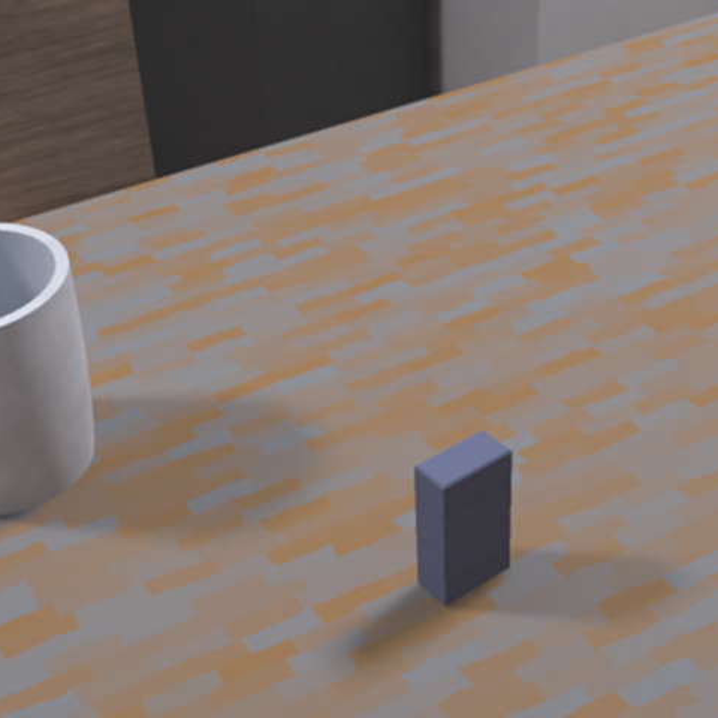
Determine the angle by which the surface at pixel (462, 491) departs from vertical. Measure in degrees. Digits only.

0

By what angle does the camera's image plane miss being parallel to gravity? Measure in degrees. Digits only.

36

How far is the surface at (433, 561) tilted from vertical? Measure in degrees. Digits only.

0

